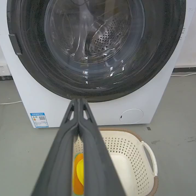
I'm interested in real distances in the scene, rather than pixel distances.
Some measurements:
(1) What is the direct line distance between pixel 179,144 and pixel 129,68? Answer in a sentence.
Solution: The distance of pixel 179,144 from pixel 129,68 is about 471mm.
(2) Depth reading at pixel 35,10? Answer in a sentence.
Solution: The depth of pixel 35,10 is 336mm.
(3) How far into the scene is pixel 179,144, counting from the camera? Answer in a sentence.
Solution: Pixel 179,144 is at a depth of 667mm.
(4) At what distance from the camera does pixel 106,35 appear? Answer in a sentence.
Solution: From the lens, pixel 106,35 is about 451mm away.
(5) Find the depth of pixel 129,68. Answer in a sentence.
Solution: Pixel 129,68 has a depth from the camera of 460mm.
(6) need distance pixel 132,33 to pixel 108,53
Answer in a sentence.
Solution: Measured in 3D, the distance from pixel 132,33 to pixel 108,53 is 101mm.
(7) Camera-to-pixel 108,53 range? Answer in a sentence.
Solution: The z-distance from the camera to pixel 108,53 is 490mm.
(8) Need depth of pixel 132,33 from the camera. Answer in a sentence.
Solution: The distance between the camera and pixel 132,33 comes out to 448mm.
